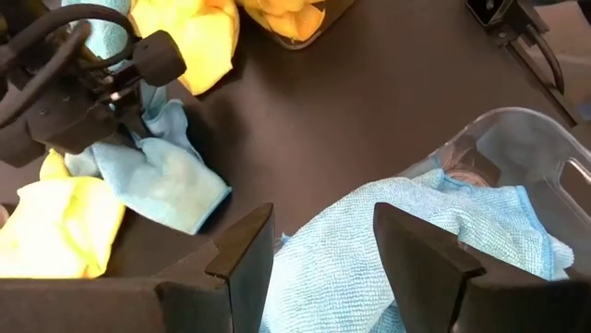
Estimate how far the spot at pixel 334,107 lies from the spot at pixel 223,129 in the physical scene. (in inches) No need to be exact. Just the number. 5
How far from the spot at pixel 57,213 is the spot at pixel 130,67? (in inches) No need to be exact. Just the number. 7
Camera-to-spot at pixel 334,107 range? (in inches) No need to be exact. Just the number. 13
